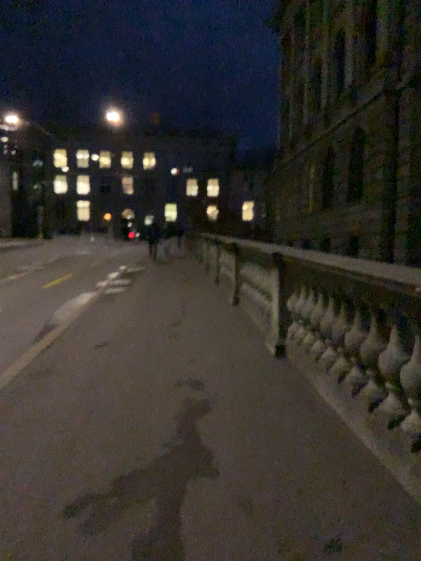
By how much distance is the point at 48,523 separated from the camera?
212cm

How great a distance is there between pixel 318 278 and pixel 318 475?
71.4 inches

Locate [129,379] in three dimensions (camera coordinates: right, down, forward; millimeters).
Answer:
(-690, 902, 4078)

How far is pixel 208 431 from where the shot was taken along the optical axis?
3.02m

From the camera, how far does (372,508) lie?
214 cm

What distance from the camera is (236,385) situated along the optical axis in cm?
384

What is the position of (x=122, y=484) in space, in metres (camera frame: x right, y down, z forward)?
(-0.44, 1.07, 2.42)

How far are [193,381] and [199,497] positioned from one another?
1.70 m

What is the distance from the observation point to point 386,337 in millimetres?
2721

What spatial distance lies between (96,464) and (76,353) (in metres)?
2.43

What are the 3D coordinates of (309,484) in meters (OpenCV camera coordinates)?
(0.50, 1.05, 2.37)

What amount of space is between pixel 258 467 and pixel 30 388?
2.23 meters

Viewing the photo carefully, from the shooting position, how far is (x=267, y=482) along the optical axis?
2.41m

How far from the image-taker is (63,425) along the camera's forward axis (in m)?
3.18

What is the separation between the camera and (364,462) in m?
2.55

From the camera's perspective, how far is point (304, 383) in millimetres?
3850

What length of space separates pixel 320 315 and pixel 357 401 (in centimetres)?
98
